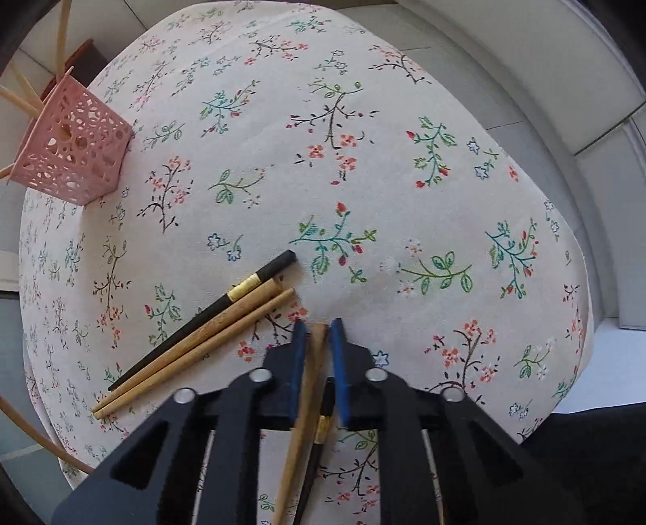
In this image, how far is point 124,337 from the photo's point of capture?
0.450 ft

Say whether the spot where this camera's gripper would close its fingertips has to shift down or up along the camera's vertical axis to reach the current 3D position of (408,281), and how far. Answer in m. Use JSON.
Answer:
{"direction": "up", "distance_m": 0.029}

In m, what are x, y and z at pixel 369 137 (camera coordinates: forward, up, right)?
(0.133, 0.078, 0.030)

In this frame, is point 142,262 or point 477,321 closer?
point 477,321

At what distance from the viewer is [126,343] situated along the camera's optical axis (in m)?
0.14

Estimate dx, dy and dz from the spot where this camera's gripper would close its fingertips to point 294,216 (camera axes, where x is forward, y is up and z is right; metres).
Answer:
(0.003, 0.064, -0.014)

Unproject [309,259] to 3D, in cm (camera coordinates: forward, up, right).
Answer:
(13.0, 0.4, -0.5)

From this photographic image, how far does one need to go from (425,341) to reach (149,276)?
173 mm

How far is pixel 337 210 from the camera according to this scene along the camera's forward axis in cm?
13.0

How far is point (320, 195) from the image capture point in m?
0.13

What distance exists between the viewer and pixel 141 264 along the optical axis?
140 millimetres

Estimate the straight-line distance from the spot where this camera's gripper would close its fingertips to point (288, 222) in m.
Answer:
0.06

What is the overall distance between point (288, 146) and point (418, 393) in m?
0.14

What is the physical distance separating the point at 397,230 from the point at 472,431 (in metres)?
0.10

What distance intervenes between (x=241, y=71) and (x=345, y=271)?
0.18 meters

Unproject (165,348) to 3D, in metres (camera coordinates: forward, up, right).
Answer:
(0.129, -0.051, -0.096)

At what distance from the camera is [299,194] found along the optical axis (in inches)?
5.25

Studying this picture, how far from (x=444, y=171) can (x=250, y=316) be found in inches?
5.40

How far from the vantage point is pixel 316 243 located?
0.13 m

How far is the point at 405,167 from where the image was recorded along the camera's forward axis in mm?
129

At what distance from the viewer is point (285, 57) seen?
0.481 feet

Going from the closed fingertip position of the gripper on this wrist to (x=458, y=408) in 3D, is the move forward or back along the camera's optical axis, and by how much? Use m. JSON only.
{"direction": "back", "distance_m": 0.071}

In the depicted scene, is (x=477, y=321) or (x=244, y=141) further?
(x=244, y=141)

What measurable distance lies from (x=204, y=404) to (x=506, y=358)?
158mm
